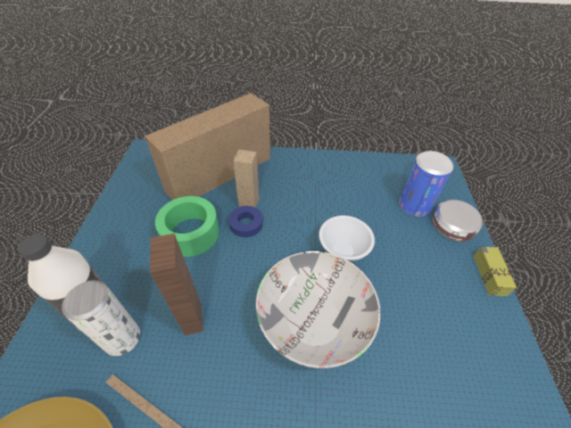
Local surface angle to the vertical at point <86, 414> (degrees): 46 degrees
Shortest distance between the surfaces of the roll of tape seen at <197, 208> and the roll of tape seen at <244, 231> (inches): 0.8 in
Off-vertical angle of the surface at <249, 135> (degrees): 0 degrees
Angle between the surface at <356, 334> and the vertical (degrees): 43 degrees
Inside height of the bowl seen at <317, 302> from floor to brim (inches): 2.3 in
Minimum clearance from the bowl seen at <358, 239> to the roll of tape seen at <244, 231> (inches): 4.7 in
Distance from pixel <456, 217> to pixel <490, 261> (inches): 4.0 in
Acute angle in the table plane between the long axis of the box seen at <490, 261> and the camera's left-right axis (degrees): 87 degrees
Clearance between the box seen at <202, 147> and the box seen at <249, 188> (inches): 2.3 in
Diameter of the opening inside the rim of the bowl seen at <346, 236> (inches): 3.4 in
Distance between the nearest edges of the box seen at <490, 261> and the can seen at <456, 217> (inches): 1.3 in
